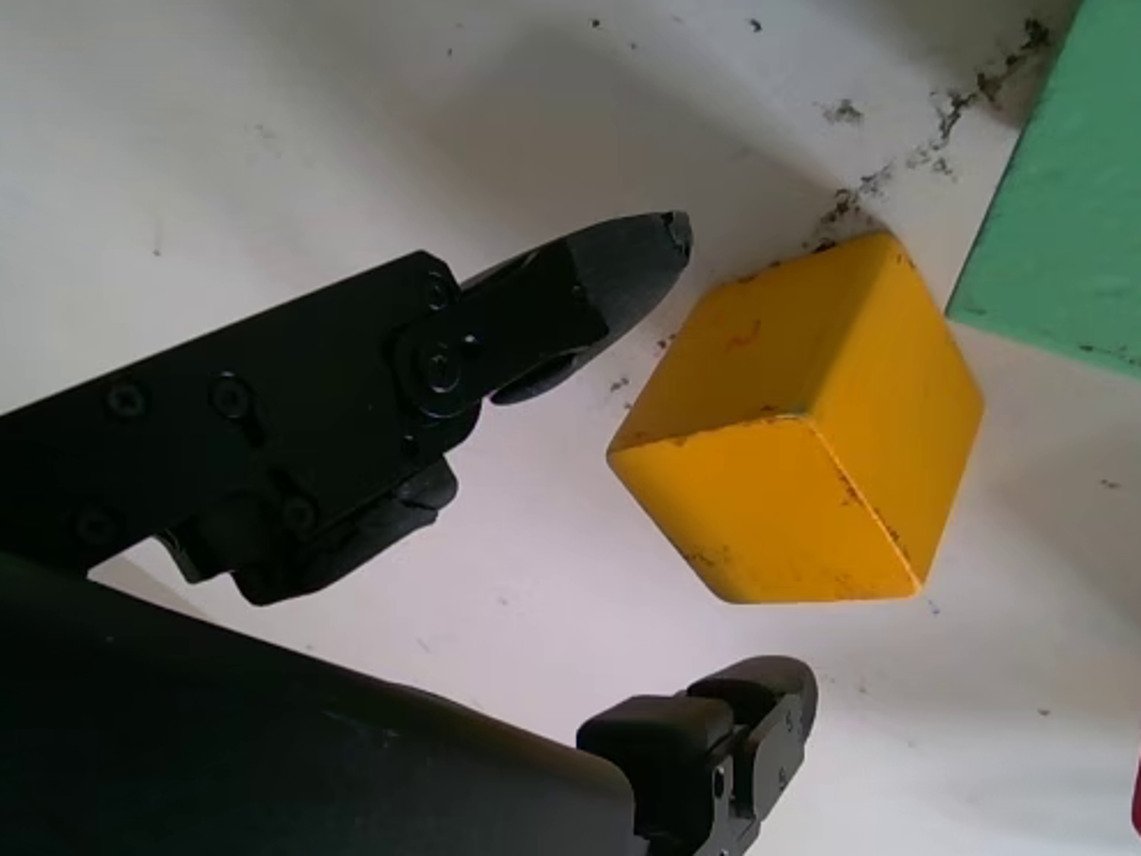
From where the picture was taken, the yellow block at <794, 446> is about 149 mm away.
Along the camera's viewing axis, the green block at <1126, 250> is 104 mm out.
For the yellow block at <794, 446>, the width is 68 mm.
